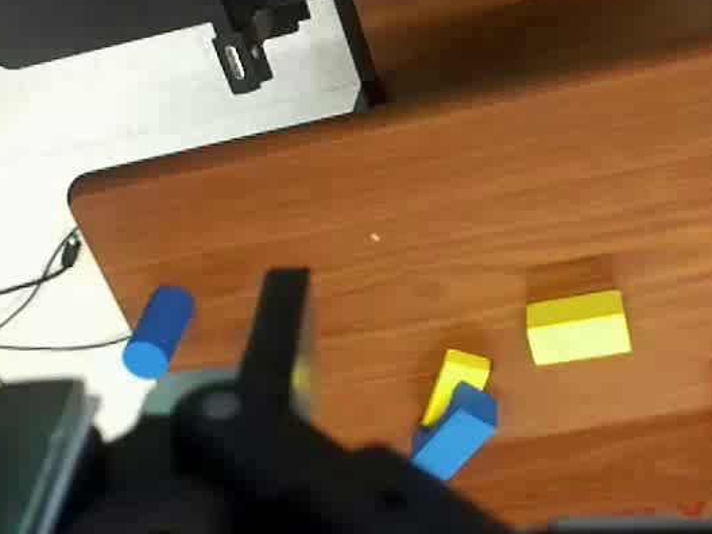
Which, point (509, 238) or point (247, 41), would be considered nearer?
point (247, 41)

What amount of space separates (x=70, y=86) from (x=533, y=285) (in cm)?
96.6

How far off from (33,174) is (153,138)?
200 mm

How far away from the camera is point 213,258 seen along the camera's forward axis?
64.3cm

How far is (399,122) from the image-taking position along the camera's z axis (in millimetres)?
576

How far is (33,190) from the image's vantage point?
4.915 feet

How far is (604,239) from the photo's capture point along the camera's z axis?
59.6cm

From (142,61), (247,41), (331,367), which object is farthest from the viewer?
(142,61)

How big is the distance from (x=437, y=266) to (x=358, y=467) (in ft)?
1.727

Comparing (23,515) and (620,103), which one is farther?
(620,103)

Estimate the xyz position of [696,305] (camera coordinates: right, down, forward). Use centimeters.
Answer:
(21.4, 2.4, 61.3)

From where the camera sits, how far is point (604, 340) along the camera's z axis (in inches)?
23.96

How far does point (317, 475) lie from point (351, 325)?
55.6 cm

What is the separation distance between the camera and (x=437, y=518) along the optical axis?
0.304 feet

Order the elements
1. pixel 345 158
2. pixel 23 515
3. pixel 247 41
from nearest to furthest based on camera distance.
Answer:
1. pixel 23 515
2. pixel 247 41
3. pixel 345 158

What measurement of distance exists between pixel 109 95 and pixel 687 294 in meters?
0.993

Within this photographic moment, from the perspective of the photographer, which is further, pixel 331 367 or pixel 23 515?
pixel 331 367

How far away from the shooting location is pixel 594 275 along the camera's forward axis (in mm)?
612

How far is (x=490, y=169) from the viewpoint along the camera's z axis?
22.84 inches

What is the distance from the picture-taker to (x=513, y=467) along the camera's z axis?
0.714m

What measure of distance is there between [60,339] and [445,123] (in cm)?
121.8

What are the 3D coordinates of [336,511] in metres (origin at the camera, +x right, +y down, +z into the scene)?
(-0.002, 0.023, 0.094)

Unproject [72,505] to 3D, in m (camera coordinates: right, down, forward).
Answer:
(-0.029, 0.024, 0.105)
